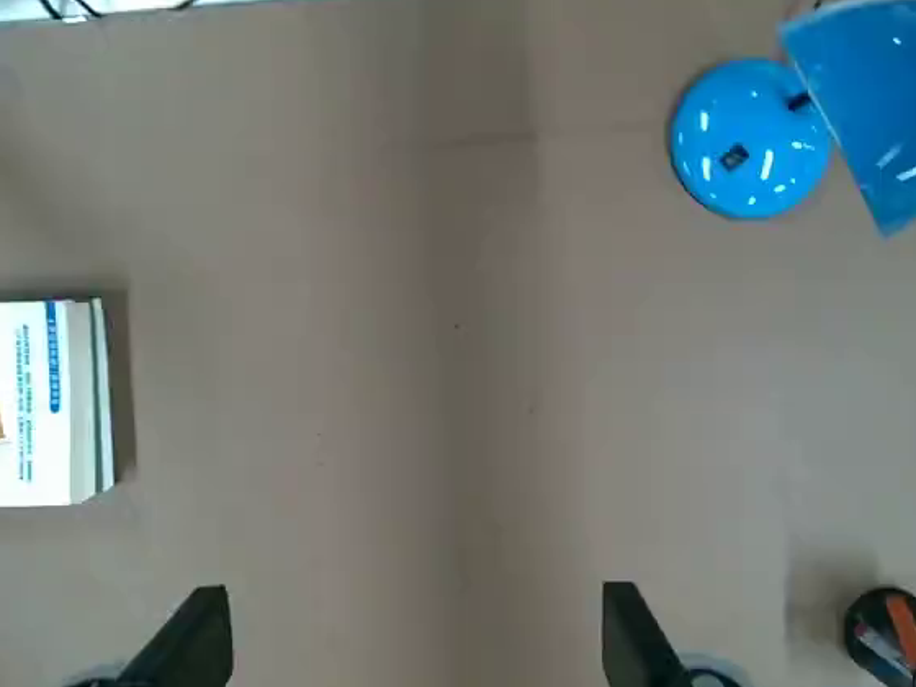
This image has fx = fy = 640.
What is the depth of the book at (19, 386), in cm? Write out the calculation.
Real size ≈ 16.5 cm
Opposite edges: (16, 302), (24, 505)
Size in the image = √((24 − 16)² + (505 − 302)²) = 203 px
Distance from the camera = focal length × real size / size in the image = 640 × 16.5 / 203 = 52.0 cm
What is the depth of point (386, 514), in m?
0.572
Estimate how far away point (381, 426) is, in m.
0.570
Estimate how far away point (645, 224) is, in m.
0.567
